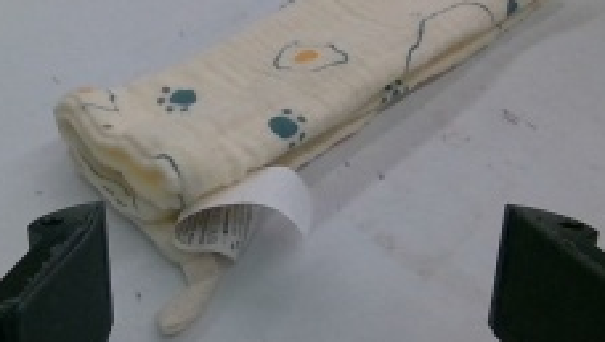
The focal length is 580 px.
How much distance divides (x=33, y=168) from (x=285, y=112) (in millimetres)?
98

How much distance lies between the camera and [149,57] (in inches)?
10.55

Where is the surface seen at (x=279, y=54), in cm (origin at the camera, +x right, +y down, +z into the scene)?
(-1.0, -4.8, 24.3)

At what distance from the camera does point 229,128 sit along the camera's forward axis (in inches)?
7.76

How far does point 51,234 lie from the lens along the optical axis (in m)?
0.086

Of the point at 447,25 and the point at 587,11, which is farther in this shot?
the point at 587,11

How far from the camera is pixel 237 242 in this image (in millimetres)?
188

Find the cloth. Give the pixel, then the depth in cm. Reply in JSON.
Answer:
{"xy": [309, 80], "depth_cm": 22.4}

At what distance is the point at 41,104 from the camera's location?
237mm

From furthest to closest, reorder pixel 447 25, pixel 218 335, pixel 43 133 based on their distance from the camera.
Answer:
1. pixel 447 25
2. pixel 43 133
3. pixel 218 335

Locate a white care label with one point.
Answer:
(248, 216)

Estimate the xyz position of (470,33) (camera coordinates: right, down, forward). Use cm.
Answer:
(7.5, -6.2, 27.3)

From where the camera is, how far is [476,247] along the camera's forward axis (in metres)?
0.214

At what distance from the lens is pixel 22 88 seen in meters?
0.243

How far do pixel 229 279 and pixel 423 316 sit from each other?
65 mm

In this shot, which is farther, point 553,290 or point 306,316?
point 306,316

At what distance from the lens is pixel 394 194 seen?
22.6cm

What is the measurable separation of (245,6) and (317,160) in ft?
0.376

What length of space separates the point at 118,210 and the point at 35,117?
2.50 inches
